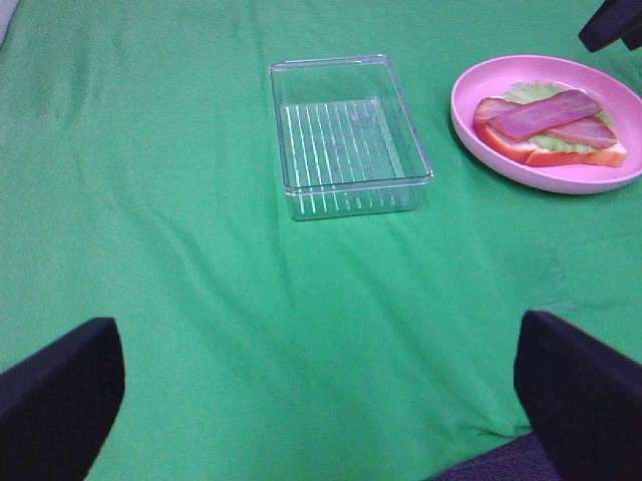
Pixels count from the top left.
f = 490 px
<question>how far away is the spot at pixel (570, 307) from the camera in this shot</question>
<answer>about 408 mm</answer>
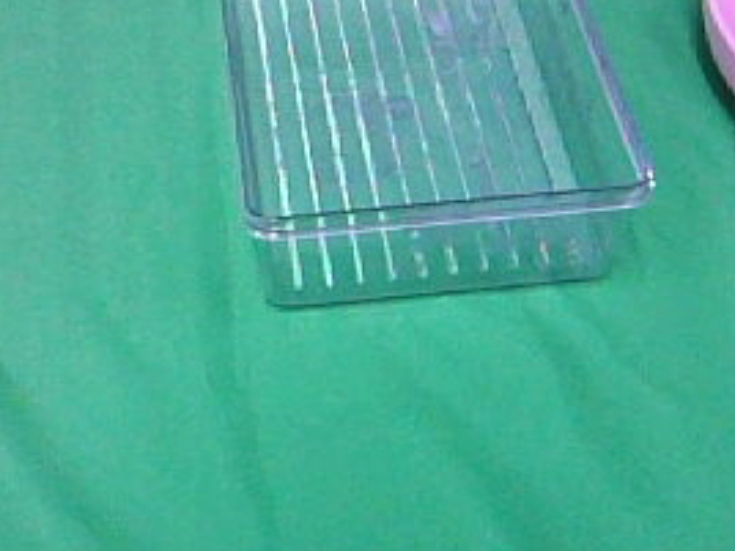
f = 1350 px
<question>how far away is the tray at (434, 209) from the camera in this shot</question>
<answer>about 429 mm</answer>
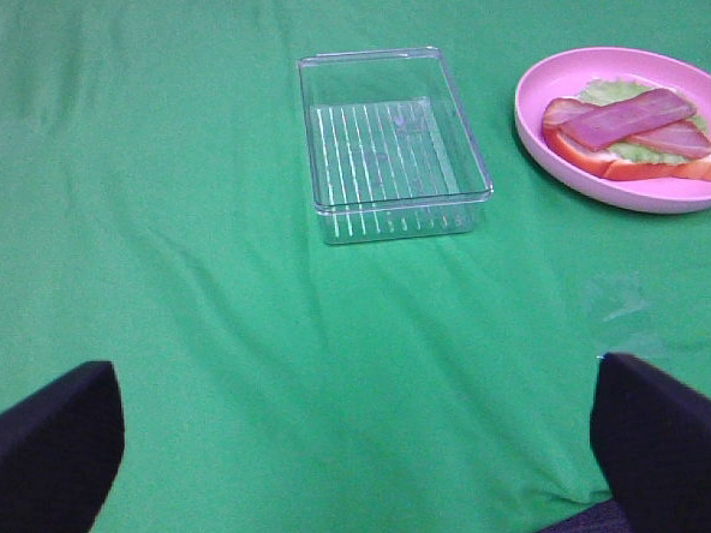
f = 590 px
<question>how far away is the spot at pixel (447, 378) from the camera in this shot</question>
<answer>about 394 mm</answer>
